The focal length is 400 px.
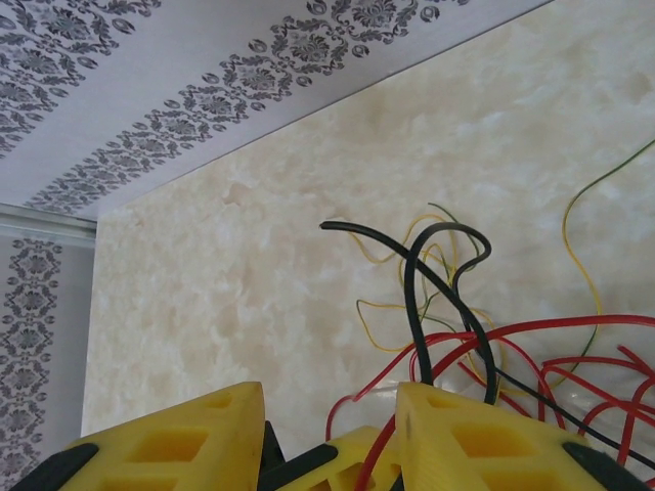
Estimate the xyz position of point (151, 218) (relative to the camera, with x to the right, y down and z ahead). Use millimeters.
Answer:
(-251, -45, 572)

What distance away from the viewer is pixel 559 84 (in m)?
0.267

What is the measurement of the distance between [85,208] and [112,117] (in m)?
0.304

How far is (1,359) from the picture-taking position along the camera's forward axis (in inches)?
23.45

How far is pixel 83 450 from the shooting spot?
6.2cm

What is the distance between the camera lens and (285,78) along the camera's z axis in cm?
35.4

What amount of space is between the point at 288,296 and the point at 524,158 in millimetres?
234

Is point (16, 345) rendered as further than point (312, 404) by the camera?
Yes

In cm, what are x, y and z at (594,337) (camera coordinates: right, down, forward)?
(15.7, 5.1, 23.5)

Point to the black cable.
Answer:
(410,295)

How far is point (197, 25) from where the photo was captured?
0.292 metres

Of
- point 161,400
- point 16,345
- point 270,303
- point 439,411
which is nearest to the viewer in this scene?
point 439,411

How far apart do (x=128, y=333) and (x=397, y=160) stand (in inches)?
17.90

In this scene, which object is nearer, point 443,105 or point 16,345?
point 443,105

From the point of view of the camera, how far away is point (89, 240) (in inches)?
27.99

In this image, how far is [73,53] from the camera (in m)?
0.316

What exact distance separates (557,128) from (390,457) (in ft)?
0.780

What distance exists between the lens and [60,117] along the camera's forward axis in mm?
398
